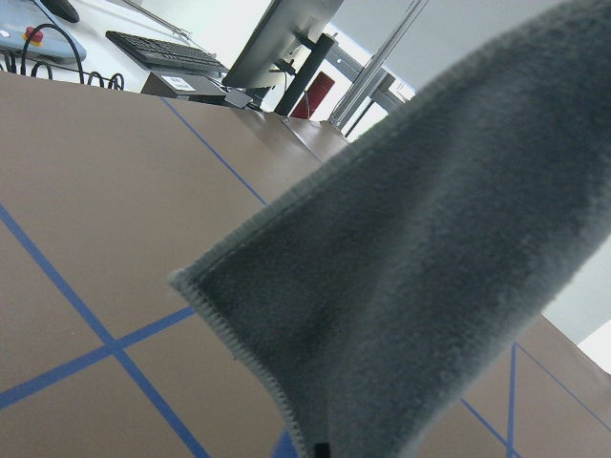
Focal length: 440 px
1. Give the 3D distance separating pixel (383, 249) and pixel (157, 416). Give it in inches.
Best guess: 11.1 in.
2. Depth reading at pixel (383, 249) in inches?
5.3 in from the camera.
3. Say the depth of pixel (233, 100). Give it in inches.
The depth is 47.9 in.
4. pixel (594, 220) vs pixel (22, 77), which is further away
Probably pixel (22, 77).
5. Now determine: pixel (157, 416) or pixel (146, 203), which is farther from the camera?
My answer is pixel (146, 203).
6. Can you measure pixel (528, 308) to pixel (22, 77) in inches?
I'd say 26.1 in.
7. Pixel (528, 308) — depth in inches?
The camera is 4.9 in from pixel (528, 308).
